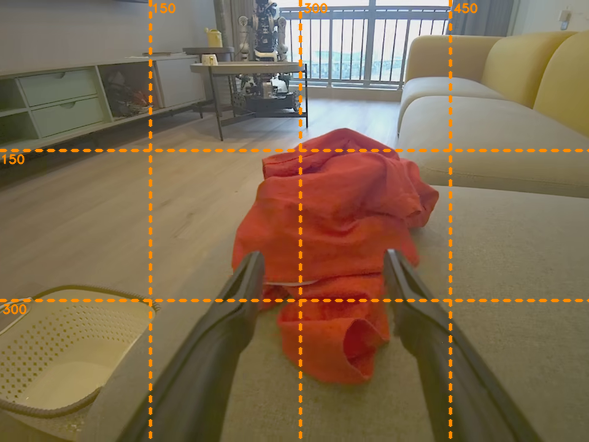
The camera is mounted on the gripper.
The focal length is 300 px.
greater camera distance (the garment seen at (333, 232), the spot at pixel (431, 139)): the spot at pixel (431, 139)
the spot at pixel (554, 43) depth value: 51in
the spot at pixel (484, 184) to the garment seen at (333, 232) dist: 21in
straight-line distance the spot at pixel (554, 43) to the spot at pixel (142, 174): 84in
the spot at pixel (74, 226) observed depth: 47in
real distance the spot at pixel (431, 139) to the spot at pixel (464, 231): 21in
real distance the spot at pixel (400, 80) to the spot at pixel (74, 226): 143in
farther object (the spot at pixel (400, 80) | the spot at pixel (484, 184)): the spot at pixel (400, 80)
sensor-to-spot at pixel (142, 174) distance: 65in
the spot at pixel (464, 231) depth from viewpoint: 13in
